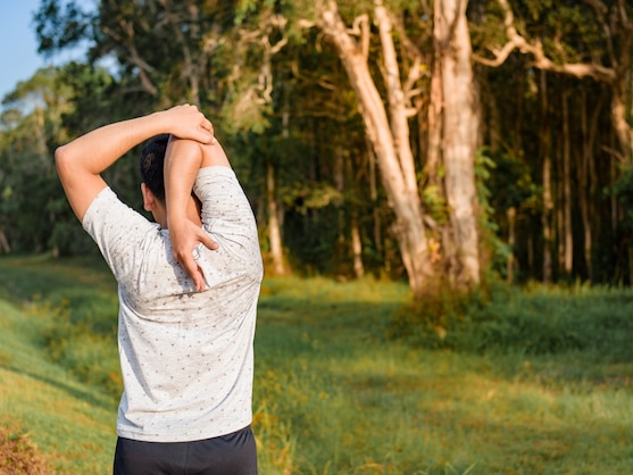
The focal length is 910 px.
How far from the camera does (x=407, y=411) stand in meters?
8.68

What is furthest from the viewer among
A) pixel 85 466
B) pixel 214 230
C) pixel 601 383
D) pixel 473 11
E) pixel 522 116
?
pixel 522 116

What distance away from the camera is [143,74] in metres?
29.6

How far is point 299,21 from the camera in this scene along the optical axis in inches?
492

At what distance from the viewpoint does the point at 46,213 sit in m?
66.4

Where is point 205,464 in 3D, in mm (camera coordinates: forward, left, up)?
(2463, 299, -609)

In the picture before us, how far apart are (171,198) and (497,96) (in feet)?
74.4

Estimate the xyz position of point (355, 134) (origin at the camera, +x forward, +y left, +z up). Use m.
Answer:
(24.08, -1.02, 2.71)

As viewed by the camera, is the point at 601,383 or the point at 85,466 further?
the point at 601,383

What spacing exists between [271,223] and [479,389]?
58.4 ft

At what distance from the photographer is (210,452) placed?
2.47 m

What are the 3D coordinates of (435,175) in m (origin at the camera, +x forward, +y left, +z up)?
(13.83, -1.81, 0.94)

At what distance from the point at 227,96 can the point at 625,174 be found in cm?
761

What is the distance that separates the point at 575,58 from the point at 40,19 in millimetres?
16530

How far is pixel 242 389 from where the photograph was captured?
2.58m

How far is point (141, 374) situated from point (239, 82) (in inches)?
474

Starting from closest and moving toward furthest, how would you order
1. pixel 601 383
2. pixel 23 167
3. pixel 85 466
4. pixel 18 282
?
1. pixel 85 466
2. pixel 601 383
3. pixel 18 282
4. pixel 23 167

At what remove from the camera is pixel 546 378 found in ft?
33.0

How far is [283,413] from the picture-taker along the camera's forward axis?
8.24 metres

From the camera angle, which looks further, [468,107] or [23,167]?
[23,167]

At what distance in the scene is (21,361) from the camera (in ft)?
35.2

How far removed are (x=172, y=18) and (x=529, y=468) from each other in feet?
76.4

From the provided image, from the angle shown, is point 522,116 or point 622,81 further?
point 522,116
